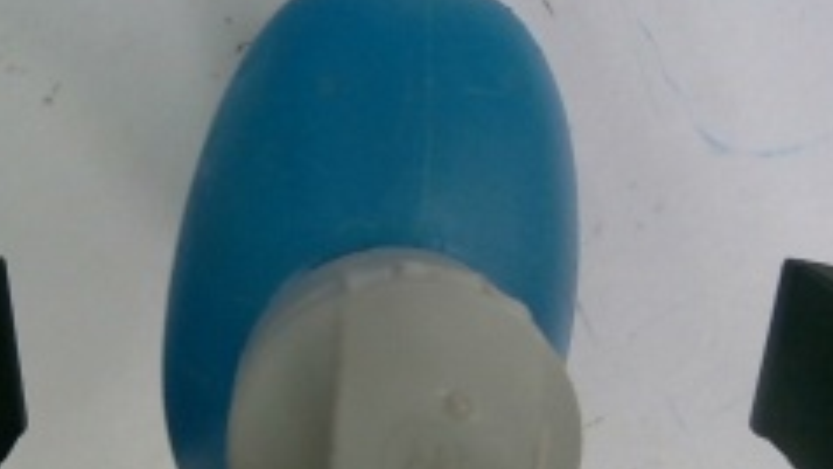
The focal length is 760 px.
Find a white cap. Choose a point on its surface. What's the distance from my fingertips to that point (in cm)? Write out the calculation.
Where the fingertips would meet: pixel (374, 285), depth ≈ 11.2 cm
White cap: pixel (404, 425), depth ≈ 6.3 cm
Forward = object depth − fingertip depth = 6.3 − 11.2 = -4.9 cm
Right of the fingertips ≈ -0.1 cm
Down from the fingertips ≈ 0.9 cm
Distance = √(forward² + right² + down²) = √((-4.9)² + (-0.1)² + 0.9²) = 5.0 cm
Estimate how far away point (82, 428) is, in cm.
26.6
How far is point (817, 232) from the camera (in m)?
0.265
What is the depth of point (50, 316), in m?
0.258
